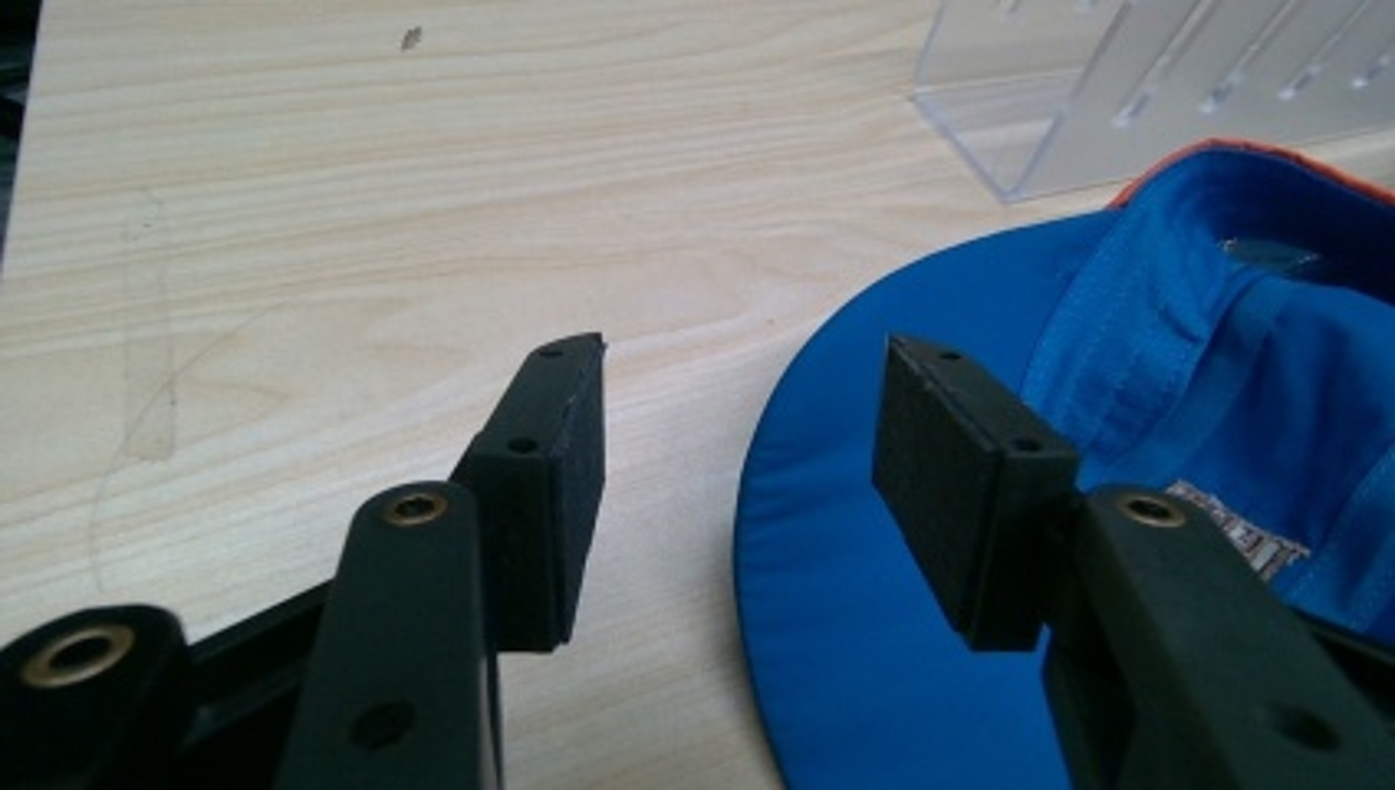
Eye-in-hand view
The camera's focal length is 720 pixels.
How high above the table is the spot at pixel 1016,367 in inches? approx. 1.1 inches
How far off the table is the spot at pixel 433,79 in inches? approx. 0.0 inches
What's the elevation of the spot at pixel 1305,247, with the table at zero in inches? approx. 1.1 inches
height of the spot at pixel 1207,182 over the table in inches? approx. 1.7 inches
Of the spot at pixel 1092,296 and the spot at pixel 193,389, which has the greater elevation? the spot at pixel 1092,296
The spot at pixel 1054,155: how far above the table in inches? approx. 0.7 inches
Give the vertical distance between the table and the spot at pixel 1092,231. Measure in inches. approx. 1.7 inches
